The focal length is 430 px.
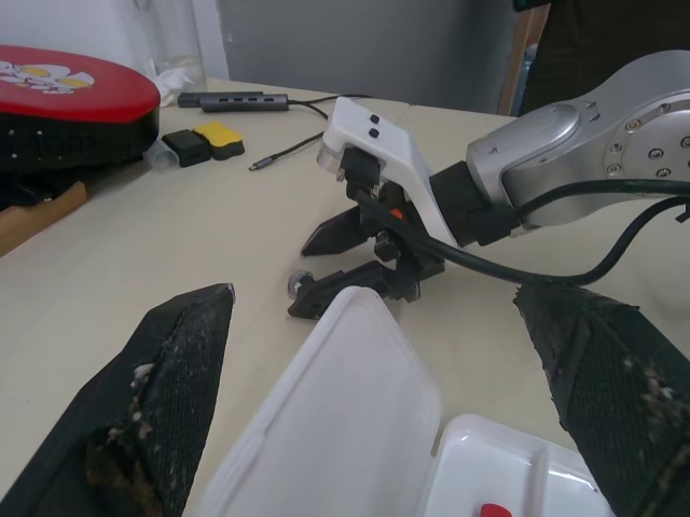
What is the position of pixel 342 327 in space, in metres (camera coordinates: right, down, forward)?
(-0.001, 0.027, 0.170)

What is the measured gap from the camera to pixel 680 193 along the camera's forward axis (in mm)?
190

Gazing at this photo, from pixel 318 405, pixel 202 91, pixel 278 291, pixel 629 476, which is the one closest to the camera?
pixel 629 476

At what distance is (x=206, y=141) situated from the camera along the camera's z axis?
19.43 inches

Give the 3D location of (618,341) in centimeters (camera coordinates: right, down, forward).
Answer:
(4.5, 1.3, 6.9)

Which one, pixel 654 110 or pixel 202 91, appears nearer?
pixel 654 110

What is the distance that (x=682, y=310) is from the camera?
11.51 inches

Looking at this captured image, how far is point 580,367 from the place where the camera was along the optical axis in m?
0.078

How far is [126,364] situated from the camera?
0.211 feet

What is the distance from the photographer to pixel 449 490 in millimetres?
202

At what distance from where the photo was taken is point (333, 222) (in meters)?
0.311

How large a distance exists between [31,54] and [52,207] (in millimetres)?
199

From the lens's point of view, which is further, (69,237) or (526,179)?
(69,237)

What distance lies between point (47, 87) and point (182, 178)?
0.140m

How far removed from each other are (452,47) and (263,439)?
2.987 feet

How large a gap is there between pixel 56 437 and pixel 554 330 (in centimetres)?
8.7

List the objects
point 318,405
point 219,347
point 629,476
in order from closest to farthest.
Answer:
1. point 629,476
2. point 219,347
3. point 318,405

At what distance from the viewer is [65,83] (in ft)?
1.347

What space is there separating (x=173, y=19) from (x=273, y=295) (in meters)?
0.548

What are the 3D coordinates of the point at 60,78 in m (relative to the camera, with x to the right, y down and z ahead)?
(-0.283, -0.182, 0.421)

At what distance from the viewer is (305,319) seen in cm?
29.3

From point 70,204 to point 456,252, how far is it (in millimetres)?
378

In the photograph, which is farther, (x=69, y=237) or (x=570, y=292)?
(x=69, y=237)
